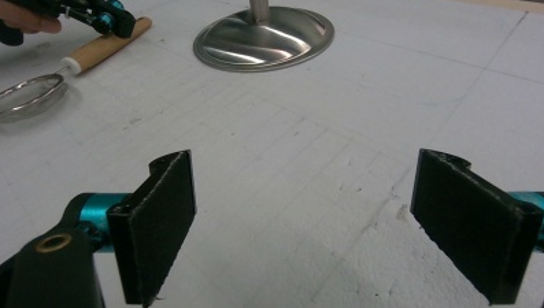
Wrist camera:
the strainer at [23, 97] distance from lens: 27 centimeters
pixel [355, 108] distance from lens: 21 centimeters
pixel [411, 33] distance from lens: 29 centimeters
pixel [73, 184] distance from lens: 19 centimeters
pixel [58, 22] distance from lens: 30 centimeters
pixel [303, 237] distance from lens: 15 centimeters
